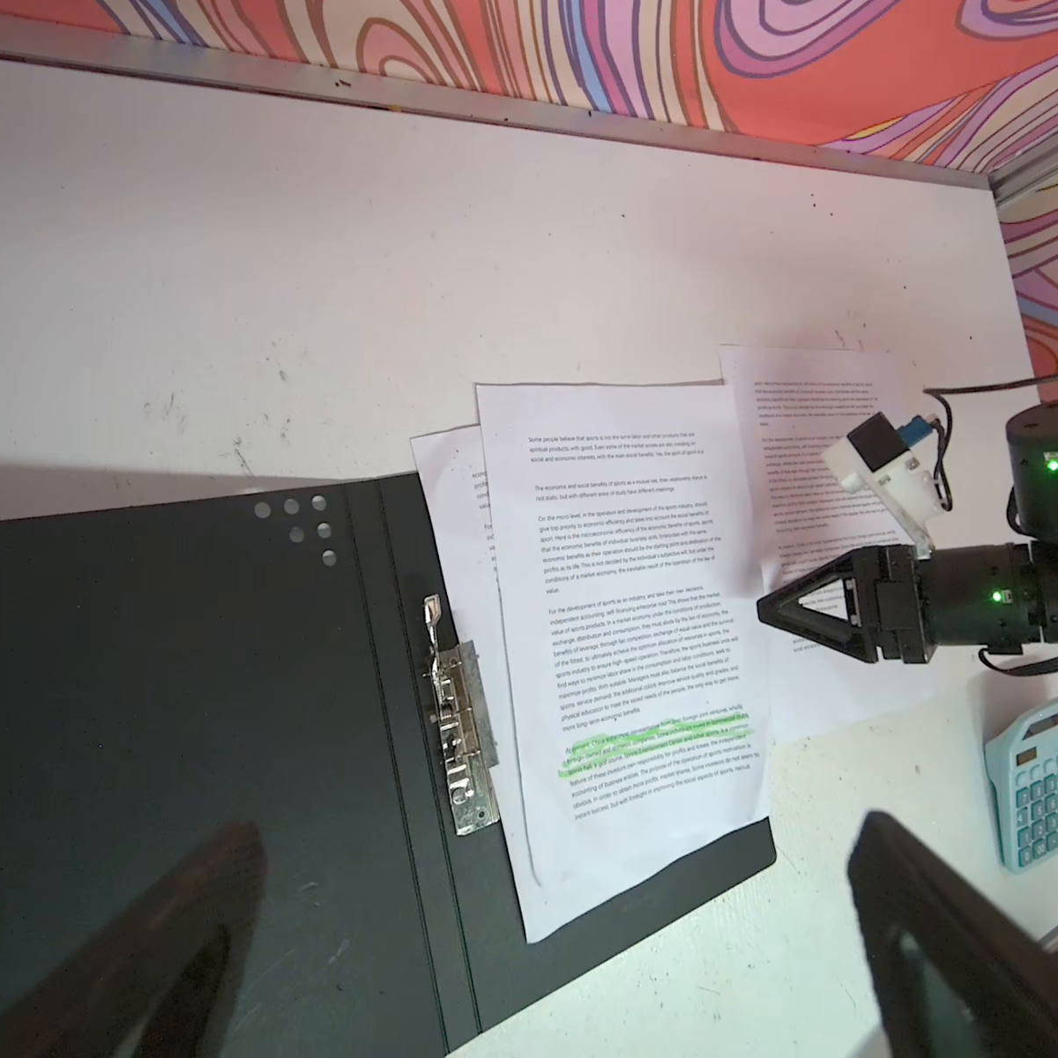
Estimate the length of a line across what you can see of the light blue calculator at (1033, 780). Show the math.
True span: about 14.1 cm
Opposite edges: (1026, 869), (1040, 706)
Span in pixels = sqrt((1040 - 1026)^2 + (869 - 706)^2) = 164 px
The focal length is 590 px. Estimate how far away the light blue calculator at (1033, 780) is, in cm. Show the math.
Distance = focal length * true span / span in pixels = 590 * 14.1 / 164 = 50.7 cm
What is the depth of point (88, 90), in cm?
32.1
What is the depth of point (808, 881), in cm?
44.9
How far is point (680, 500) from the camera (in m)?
0.445
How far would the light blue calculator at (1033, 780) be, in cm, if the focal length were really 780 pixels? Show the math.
Distance = focal length * true span / span in pixels = 780 * 14.1 / 164 = 67.1 cm
